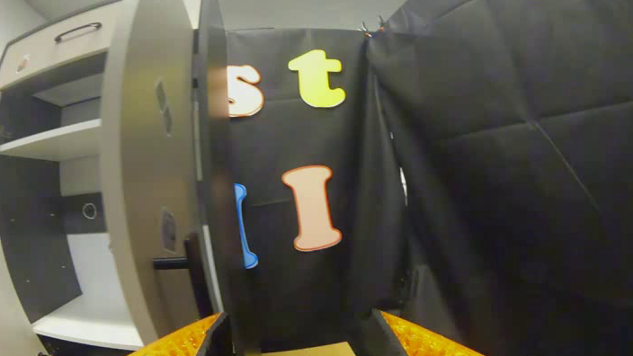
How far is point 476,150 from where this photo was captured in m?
0.616

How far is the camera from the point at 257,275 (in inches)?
34.38

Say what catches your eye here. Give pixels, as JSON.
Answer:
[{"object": "dark handle", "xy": [188, 262]}]

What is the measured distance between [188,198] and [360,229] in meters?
0.777

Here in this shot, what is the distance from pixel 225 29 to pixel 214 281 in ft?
3.692

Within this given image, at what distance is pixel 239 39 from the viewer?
3.256 feet

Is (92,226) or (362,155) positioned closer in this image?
(92,226)

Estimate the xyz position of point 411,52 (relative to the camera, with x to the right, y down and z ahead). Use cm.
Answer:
(31.6, -47.3, 83.5)

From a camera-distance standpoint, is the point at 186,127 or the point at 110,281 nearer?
the point at 186,127

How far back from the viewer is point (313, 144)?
989 mm

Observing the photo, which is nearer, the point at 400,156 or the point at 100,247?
the point at 100,247

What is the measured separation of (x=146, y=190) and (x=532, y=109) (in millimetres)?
630

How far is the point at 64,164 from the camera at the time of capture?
0.569 m

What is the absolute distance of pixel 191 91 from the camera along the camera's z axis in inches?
14.43

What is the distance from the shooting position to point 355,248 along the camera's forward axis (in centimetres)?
99.3

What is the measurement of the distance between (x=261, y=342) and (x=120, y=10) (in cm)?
106.7

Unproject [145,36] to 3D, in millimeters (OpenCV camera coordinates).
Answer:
(-126, -125, 165)

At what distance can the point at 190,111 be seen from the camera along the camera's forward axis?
1.160 feet
